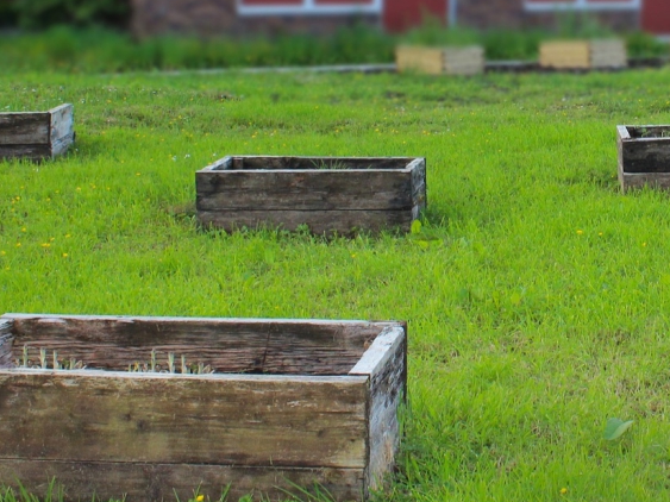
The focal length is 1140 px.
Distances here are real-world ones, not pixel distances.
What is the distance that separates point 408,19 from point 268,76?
5.99m

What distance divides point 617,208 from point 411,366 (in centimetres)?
299

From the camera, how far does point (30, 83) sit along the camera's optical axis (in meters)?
13.4

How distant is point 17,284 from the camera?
643cm

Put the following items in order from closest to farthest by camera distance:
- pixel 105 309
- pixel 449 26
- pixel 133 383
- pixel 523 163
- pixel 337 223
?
pixel 133 383 < pixel 105 309 < pixel 337 223 < pixel 523 163 < pixel 449 26

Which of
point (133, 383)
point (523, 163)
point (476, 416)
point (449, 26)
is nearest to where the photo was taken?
point (133, 383)

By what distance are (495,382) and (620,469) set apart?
0.96 meters

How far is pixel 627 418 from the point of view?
14.8 feet

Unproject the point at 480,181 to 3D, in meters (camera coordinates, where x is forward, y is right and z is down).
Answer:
(8.42, 1.07, -0.51)

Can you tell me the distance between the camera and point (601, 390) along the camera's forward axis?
481 cm

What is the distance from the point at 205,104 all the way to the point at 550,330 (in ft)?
24.1

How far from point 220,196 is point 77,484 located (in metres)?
3.83

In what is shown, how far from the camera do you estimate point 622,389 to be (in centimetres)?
484

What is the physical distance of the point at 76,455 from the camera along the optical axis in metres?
3.67

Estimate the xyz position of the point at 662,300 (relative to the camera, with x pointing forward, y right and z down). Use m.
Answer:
(5.79, 1.66, 0.25)

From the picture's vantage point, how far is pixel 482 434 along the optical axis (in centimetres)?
429

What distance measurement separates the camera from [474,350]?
17.4ft

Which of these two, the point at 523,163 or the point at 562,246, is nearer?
the point at 562,246

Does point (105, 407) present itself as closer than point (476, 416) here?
Yes

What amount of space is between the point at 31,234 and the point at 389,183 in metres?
2.41

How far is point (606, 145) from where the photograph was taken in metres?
9.52

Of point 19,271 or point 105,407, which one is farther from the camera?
point 19,271

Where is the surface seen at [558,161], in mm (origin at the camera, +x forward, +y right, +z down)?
(9005, 1767, -710)
